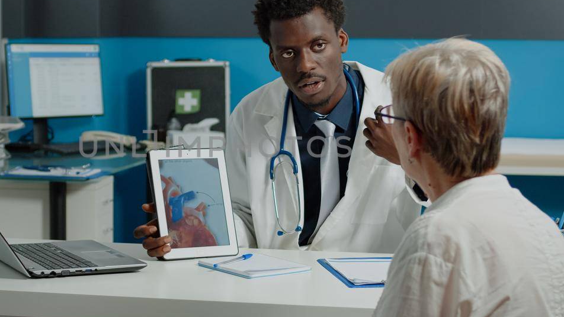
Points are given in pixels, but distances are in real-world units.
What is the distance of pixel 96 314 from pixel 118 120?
2952 millimetres

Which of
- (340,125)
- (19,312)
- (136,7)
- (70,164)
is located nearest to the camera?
(19,312)

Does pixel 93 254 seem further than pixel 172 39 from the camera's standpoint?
No

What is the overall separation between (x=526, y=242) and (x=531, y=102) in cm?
322

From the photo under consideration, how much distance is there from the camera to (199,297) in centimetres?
139

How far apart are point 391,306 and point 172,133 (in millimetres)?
3070

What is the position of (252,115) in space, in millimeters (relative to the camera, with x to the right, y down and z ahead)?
(-76, -112, 2167)

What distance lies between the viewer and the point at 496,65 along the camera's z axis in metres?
1.10

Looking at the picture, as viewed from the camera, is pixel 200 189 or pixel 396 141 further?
pixel 200 189

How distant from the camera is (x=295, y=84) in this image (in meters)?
2.03

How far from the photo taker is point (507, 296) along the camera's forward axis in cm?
101

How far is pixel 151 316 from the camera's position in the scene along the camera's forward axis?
4.55ft

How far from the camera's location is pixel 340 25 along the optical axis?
6.92 ft

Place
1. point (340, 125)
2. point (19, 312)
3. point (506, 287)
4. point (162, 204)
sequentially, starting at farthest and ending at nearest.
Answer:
point (340, 125), point (162, 204), point (19, 312), point (506, 287)

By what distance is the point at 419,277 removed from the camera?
99 centimetres

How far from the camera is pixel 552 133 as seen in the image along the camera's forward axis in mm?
4121

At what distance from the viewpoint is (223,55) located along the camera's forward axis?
424cm

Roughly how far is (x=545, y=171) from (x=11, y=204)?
2.20 meters

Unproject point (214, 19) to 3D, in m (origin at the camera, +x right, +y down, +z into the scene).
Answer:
(-0.34, -0.70, 4.21)

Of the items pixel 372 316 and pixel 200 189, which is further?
pixel 200 189

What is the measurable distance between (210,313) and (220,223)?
38 cm

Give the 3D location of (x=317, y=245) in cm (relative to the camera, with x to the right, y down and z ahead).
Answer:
(8, 21, 201)

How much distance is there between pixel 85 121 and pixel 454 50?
316 centimetres
